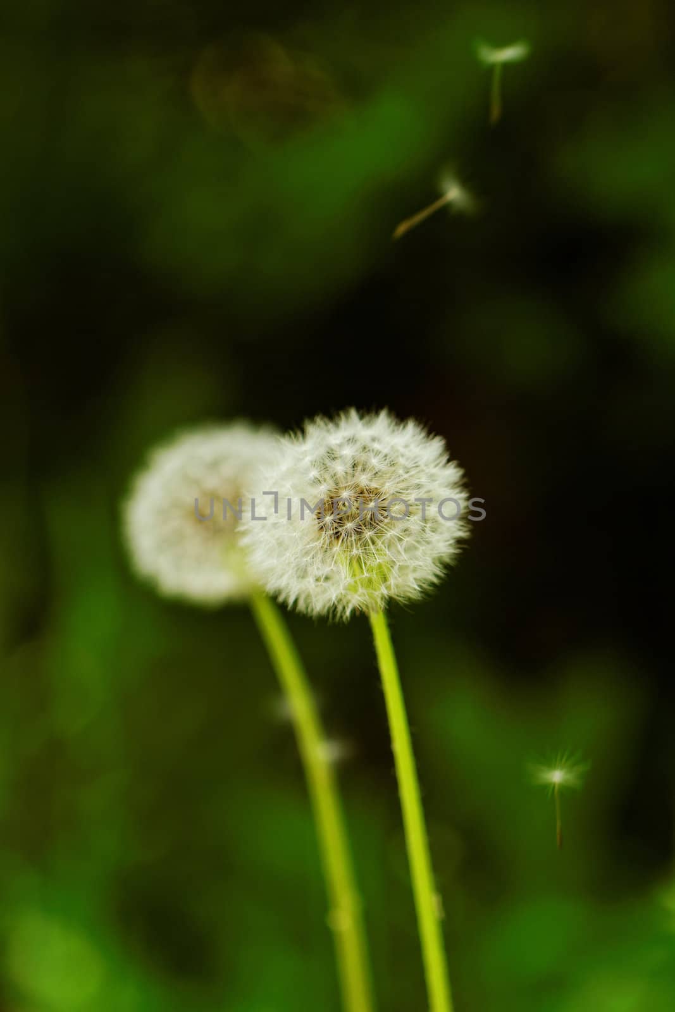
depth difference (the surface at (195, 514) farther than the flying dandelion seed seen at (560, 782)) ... 6 centimeters
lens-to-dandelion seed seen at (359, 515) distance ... 18 centimeters
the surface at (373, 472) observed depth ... 18 centimeters
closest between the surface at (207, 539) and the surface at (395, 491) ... the surface at (395, 491)
